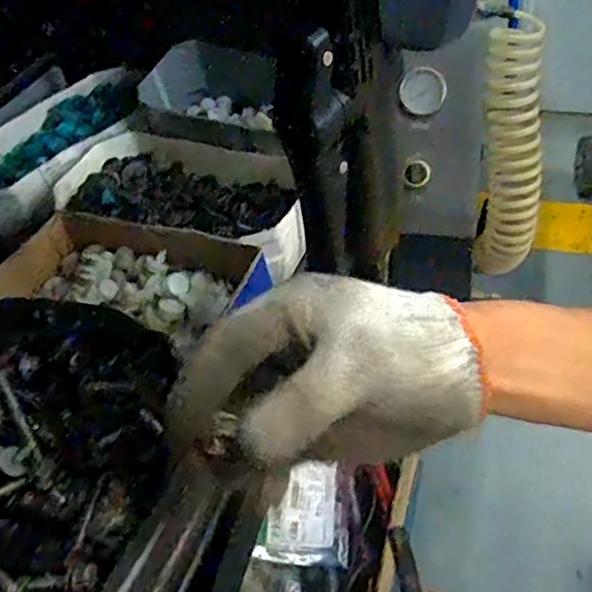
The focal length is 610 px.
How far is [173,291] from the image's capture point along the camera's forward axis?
0.47 meters

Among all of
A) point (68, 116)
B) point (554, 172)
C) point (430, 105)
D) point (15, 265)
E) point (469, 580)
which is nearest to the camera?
point (15, 265)

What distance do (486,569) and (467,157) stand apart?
50.2 centimetres

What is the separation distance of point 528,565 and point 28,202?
697 mm

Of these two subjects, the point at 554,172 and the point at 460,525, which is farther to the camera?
the point at 554,172

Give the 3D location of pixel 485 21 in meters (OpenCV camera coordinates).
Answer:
(0.224, -0.324, 0.664)

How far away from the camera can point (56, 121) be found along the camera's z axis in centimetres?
62.3

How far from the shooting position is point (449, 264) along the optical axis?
736mm

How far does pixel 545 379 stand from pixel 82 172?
1.418 ft

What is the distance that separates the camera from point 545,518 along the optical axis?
0.80 m

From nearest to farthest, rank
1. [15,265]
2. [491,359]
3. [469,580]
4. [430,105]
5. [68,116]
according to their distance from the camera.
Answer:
1. [491,359]
2. [15,265]
3. [68,116]
4. [430,105]
5. [469,580]

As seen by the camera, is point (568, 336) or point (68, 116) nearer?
point (568, 336)

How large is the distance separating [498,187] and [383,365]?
1.808 feet

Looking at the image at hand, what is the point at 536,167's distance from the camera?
0.72 m

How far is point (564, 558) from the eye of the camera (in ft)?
2.54

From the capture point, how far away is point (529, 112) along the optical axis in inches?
27.34

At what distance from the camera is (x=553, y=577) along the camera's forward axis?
77.0 cm

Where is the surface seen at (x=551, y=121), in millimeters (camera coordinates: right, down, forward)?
(503, -341, 1116)

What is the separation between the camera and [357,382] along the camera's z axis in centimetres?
26.4

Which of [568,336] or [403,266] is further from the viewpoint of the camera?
[403,266]

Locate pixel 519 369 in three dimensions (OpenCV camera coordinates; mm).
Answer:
(113, 36, 306)

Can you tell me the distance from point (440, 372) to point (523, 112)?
53.7 centimetres

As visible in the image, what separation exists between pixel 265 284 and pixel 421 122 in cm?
36.6
